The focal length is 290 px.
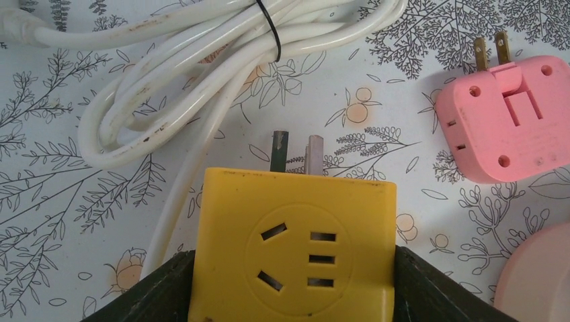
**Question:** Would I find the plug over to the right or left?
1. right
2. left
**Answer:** 1. right

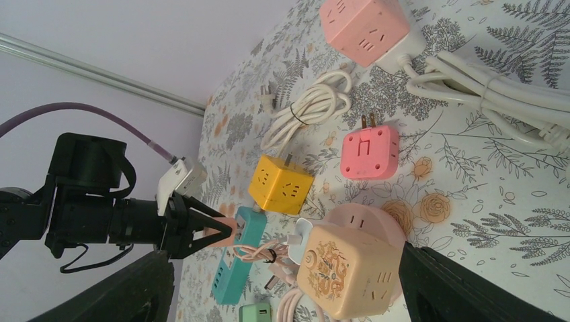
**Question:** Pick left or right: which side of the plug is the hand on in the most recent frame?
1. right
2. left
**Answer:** 2. left

